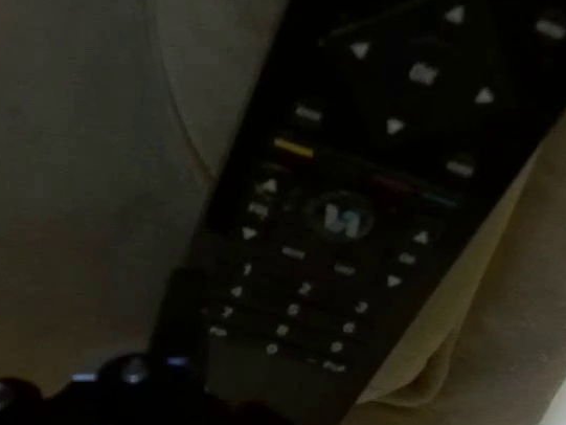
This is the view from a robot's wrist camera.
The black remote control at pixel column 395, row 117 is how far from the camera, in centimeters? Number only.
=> 14.8
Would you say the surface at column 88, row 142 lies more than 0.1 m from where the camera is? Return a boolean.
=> True
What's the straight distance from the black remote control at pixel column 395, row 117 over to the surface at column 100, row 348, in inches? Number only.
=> 4.7
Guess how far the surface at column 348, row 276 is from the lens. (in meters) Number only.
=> 0.177
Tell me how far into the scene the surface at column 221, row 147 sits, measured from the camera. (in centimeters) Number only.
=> 20.0
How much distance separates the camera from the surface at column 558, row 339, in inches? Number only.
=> 11.1
